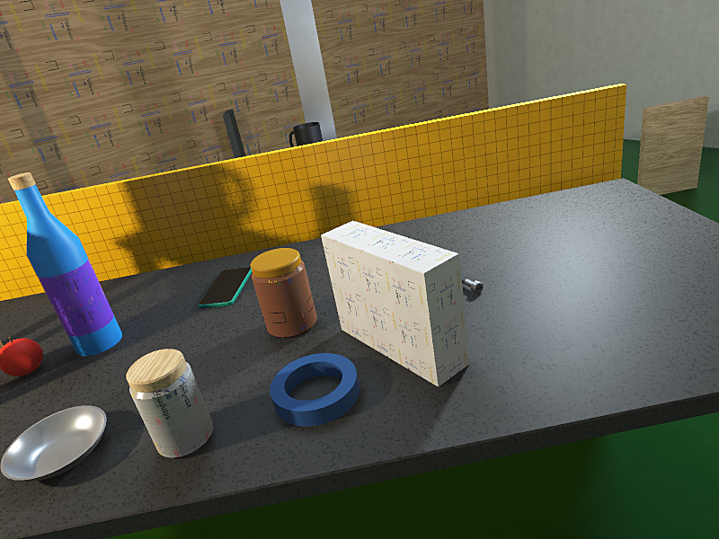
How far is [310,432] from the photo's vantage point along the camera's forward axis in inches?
23.73

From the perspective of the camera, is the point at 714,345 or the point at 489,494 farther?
the point at 489,494

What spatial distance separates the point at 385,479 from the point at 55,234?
23.90 inches

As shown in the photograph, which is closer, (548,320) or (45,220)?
(548,320)

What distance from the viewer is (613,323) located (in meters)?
0.69

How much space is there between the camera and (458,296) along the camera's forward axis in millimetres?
613

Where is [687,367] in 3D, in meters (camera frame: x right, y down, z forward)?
(0.382, 0.115, 0.593)

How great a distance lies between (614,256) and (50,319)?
104.9 cm

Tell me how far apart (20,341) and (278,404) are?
0.49 m

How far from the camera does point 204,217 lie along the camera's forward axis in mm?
1124

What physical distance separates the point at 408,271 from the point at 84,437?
1.544 feet

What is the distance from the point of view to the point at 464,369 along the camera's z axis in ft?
2.15

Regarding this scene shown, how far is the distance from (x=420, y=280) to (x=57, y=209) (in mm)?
885

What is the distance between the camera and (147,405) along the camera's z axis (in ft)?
1.84

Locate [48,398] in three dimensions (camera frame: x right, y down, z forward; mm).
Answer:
(-464, 192, 758)

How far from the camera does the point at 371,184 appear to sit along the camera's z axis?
44.49 inches

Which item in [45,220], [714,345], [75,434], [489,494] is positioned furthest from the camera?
[489,494]

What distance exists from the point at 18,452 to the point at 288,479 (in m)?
0.36

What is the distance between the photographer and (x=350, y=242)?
67.3 cm

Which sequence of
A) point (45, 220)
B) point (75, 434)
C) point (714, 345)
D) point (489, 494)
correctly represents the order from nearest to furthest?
point (714, 345)
point (75, 434)
point (45, 220)
point (489, 494)

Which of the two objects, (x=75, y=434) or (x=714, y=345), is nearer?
(x=714, y=345)

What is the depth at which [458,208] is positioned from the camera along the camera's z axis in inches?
46.32

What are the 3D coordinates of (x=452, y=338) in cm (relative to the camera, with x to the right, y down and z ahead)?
(11.5, 8.5, 62.6)
